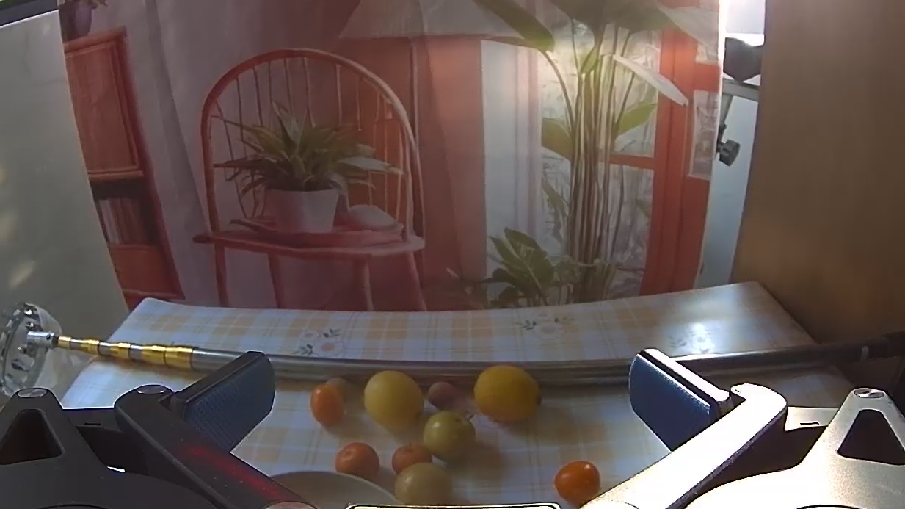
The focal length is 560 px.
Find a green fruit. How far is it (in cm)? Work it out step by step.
Location: (450, 437)
Endpoints: (430, 416), (467, 453)
Apparent size = √((467 - 430)² + (453 - 416)²) = 52 px
Physical size ≈ 4.7 cm
Depth = focal length · physical size / apparent size = 560 · 4.7 / 52 = 50.6 cm
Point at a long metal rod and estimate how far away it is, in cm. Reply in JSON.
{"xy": [817, 354], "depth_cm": 53.0}
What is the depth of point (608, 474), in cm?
45.5
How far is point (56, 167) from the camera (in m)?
1.14
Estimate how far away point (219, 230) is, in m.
1.04
